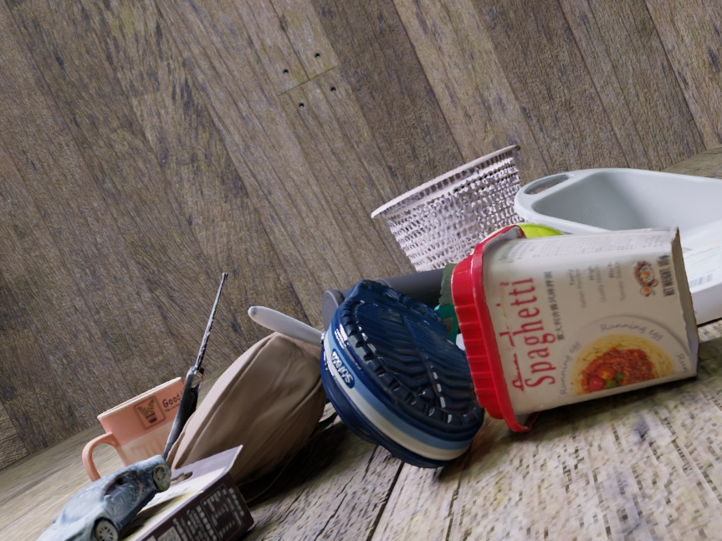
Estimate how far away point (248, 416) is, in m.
0.617
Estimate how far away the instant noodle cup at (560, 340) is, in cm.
46.3
